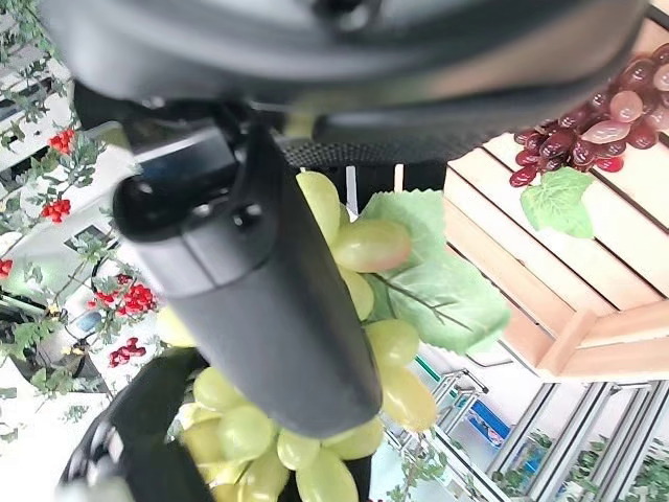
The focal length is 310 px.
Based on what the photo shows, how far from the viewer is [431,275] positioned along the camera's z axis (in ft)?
0.382

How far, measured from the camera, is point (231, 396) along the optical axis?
4.83 inches

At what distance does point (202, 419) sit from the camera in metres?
0.127

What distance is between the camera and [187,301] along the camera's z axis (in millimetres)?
56

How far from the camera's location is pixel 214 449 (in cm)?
12.2

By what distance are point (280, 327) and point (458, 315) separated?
8.0 cm

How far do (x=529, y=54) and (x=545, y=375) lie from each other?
0.546 meters

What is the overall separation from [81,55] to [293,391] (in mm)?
71

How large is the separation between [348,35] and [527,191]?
0.391 metres

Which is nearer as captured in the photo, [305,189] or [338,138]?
[338,138]

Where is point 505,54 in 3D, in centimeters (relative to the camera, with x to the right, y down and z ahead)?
(2.3, -2.8, 4.2)

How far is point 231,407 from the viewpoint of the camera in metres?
0.124

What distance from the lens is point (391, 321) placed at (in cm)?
11.5

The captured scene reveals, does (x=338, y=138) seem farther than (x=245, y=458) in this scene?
No

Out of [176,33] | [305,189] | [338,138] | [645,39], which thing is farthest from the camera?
[645,39]

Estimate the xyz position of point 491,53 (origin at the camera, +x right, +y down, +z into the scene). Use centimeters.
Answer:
(2.1, -2.8, 4.2)

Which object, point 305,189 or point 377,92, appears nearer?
point 377,92

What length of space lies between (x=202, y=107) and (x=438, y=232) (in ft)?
0.287

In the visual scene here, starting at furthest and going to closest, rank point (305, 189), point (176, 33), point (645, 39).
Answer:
point (645, 39) → point (305, 189) → point (176, 33)

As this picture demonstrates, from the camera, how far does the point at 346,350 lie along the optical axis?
76mm

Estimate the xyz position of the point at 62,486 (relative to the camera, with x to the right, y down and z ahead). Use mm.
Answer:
(-75, 62, 86)

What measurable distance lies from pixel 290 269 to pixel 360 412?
0.050m

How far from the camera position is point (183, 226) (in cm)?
5.1
